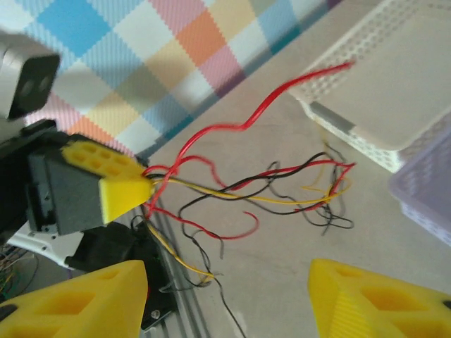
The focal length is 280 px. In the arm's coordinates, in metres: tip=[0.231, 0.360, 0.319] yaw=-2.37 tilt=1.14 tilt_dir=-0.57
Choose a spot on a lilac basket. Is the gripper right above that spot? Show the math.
Lilac basket: pixel (420, 186)
Going straight down, the gripper lands: below the picture
Offset right in the picture ≈ 0.127 m
Offset up in the picture ≈ 0.154 m
Picture right, in the arm's axes = (cos(yaw), sin(yaw)) = (cos(-2.37), sin(-2.37)) = (-0.717, -0.697)
Picture up, in the arm's axes = (-sin(yaw), cos(yaw)) = (0.697, -0.717)
Move = offset right × picture right + offset up × picture up = 0.127 × (-0.717, -0.697) + 0.154 × (0.697, -0.717) = (0.016, -0.199) m
Goal = tip + move = (0.231, 0.360) + (0.016, -0.199) = (0.247, 0.161) m
Distance to move = √(0.016² + (-0.199)²) = 0.200 m
Lined up (within 0.02 m)? 0.200 ≥ 0.02, so no
